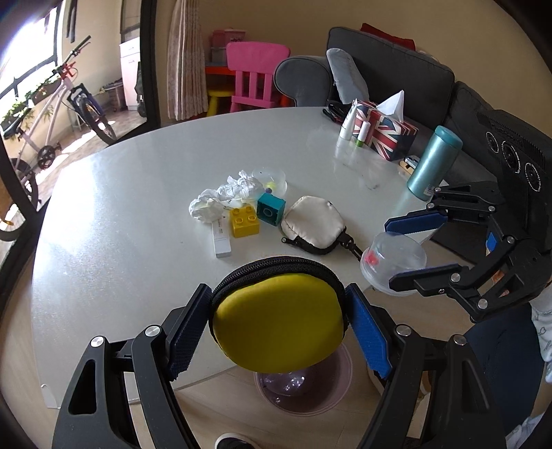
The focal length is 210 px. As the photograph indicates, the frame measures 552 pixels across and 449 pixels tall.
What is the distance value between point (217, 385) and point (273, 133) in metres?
0.686

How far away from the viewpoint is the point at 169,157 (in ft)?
1.160

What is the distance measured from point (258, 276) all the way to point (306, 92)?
813mm

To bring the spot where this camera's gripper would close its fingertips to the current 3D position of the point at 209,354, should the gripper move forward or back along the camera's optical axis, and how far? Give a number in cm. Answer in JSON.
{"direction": "forward", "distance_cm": 4.1}

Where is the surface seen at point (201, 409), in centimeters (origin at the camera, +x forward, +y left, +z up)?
(42.1, 22.0, -49.9)

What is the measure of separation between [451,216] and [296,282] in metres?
0.154

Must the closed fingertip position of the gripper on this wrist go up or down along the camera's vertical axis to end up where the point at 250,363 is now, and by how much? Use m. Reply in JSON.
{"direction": "down", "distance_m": 0.038}

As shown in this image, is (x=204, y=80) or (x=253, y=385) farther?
(x=204, y=80)

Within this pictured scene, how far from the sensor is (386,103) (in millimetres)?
425

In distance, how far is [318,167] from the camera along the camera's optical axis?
1.246 feet

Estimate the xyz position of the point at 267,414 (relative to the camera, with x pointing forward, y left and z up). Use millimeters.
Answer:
(442, 32, -514)

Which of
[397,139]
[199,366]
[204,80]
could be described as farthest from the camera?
[204,80]

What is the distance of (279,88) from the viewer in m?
0.694

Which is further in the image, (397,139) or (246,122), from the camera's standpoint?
(246,122)

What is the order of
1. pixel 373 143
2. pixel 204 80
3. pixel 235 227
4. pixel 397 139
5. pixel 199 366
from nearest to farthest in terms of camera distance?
1. pixel 199 366
2. pixel 235 227
3. pixel 397 139
4. pixel 373 143
5. pixel 204 80

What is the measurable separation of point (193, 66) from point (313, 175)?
1.232 metres

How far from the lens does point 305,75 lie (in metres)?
0.620

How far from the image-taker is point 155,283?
206mm

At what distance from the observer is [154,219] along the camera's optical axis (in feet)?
0.853

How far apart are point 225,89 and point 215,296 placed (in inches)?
58.57

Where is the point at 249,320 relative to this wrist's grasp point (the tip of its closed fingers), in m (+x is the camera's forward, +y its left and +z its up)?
(-0.036, 0.014, -0.006)

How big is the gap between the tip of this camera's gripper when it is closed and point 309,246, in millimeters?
127

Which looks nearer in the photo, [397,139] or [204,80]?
[397,139]

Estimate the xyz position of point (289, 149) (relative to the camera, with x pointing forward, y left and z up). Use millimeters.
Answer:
(407, -21, 171)

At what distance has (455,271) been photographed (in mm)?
104

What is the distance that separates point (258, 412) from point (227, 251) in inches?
20.84

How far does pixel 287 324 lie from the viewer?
0.313ft
